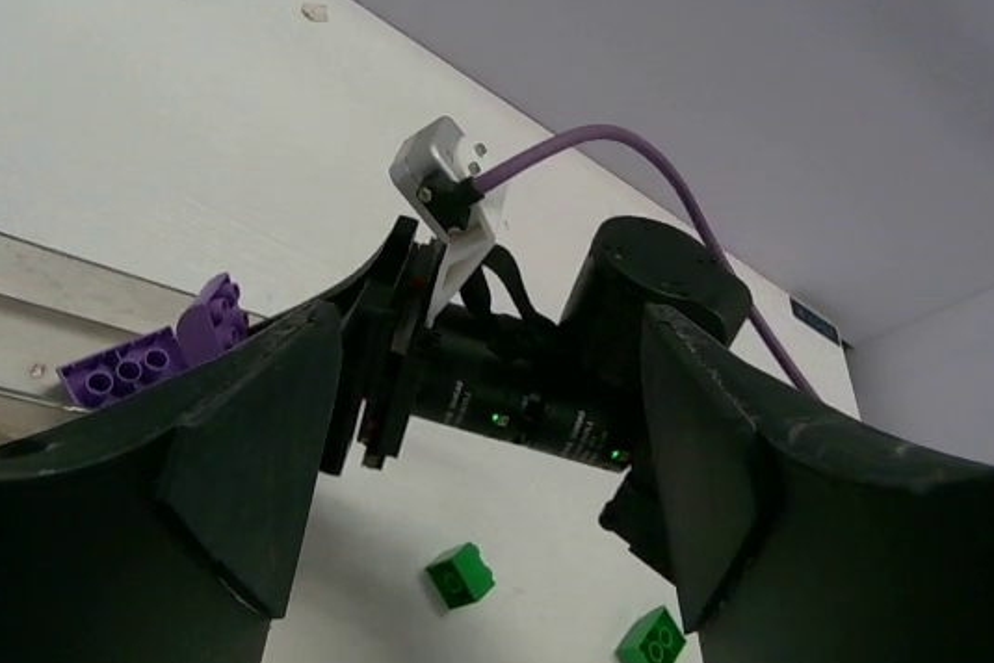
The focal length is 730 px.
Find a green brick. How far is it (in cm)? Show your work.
Pixel: (459, 574)
Edges: (449, 553), (473, 601)
Size in the image = √((473 − 449)² + (601 − 553)²) = 54 px
Real size ≈ 3.2 cm
Depth = focal length × real size ÷ size in the image = 730 × 3.2 ÷ 54 = 43.3 cm
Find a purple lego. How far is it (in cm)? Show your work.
Pixel: (212, 324)
Edges: (177, 336), (238, 305)
Size in the image = √((238 − 177)² + (336 − 305)²) = 68 px
Real size ≈ 3.2 cm
Depth = focal length × real size ÷ size in the image = 730 × 3.2 ÷ 68 = 34.4 cm
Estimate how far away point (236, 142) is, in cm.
55.0
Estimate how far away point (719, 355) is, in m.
0.11
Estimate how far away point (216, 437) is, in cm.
9.0
